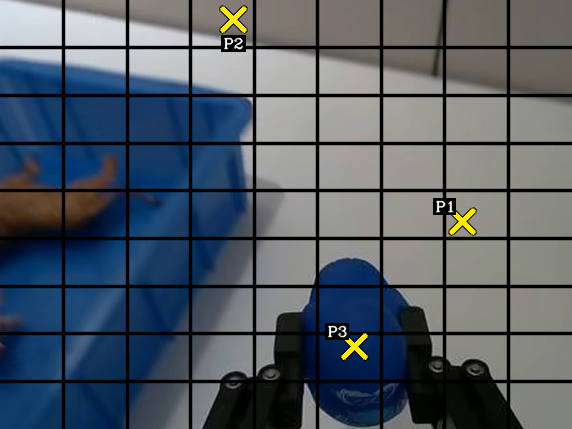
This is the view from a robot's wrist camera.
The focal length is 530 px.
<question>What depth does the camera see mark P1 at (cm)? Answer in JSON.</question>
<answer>{"estimate_cm": 31.8}</answer>
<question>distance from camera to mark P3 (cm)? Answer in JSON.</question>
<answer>{"estimate_cm": 15.3}</answer>
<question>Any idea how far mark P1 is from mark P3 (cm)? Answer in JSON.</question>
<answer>{"estimate_cm": 19.1}</answer>
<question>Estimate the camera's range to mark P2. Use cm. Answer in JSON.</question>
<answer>{"estimate_cm": 48.2}</answer>
